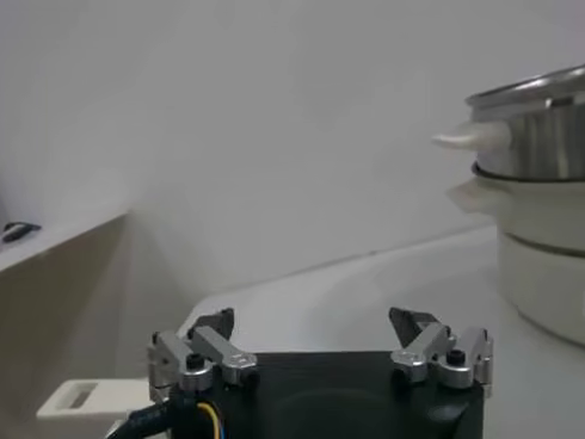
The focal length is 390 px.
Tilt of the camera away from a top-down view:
78 degrees
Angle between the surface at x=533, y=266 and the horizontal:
86 degrees
